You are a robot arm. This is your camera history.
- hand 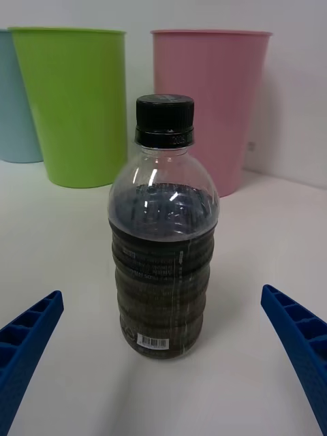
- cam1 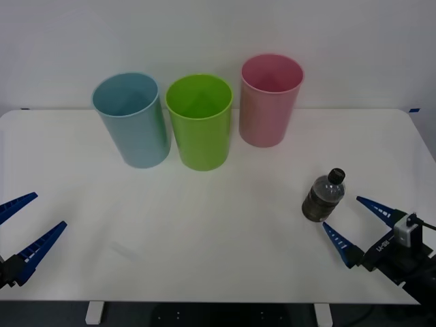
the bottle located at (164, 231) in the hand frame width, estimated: 6 cm
